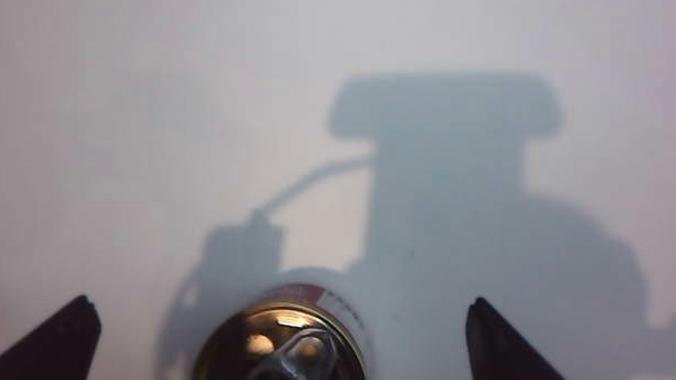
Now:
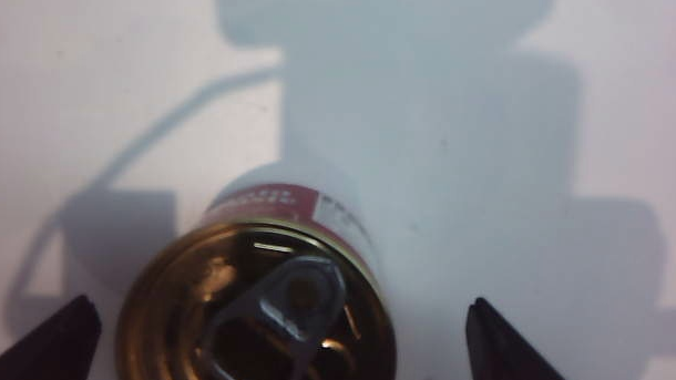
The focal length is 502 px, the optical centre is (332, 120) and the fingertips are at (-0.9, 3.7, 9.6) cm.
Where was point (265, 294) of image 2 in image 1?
[284, 355]
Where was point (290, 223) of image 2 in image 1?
[301, 306]
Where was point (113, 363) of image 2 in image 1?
out of view
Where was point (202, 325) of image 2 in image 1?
[243, 377]
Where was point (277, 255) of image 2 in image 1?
[294, 329]
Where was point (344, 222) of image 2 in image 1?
[341, 309]
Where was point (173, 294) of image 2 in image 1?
[226, 354]
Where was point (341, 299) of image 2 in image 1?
[334, 359]
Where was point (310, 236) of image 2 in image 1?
[314, 314]
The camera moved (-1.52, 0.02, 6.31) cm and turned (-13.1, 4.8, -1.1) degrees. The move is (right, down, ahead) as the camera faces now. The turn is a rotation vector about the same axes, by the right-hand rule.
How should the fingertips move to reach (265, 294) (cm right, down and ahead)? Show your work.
Same point in image 1: (284, 355)
Lens distortion: small
Corrected for the turn = (284, 355) rotated by (13.1, -4.8, 1.1) degrees = (243, 227)
Disparity in y = 227 − 294 = -67 px
Pixels from centre = 227 − 120 = 107 px
Depth = (focal length × move down − pixels from centre × move ahead) / disparity = (502 × 0.02 − 107 × 6.31) / (-67) = (10.04 − 675.17) / (-67) = -665.13 / (-67) = 9.9 cm
Right of the camera = (x − centre x) × depth / focal length = (265 − 332) × 9.9 / 502 = -1.3 cm
Down from the camera = (y − centre y) × depth / focal length = (294 − 120) × 9.9 / 502 = 3.4 cm
Offset = (right, down, depth) − fingertips = (-1.3, 3.4, 9.9) − (-0.9, 3.7, 9.6) = (-0.4, -0.3, 0.3) cm
Between the fingers? yes
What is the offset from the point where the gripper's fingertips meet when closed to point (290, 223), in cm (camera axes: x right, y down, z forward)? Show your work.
Same point in image 1: (301, 306)
Lens distortion: small
Corrected for the turn = (301, 306) rotated by (13.1, -4.8, 1.1) degrees = (259, 184)
Disparity in y = 184 − 223 = -39 px
Pixels from centre = 184 − 120 = 64 px
Depth = (focal length × move down − pixels from centre × move ahead) / disparity = (502 × 0.02 − 64 × 6.31) / (-39) = (10.04 − 403.84) / (-39) = -393.8 / (-39) = 10.1 cm
Right of the camera = (x − centre x) × depth / focal length = (290 − 332) × 10.1 / 502 = -0.8 cm
Down from the camera = (y − centre y) × depth / focal length = (223 − 120) × 10.1 / 502 = 2.1 cm
Offset = (right, down, depth) − fingertips = (-0.8, 2.1, 10.1) − (-0.9, 3.7, 9.6) = (0.1, -1.6, 0.5) cm
Between the fingers? maybe
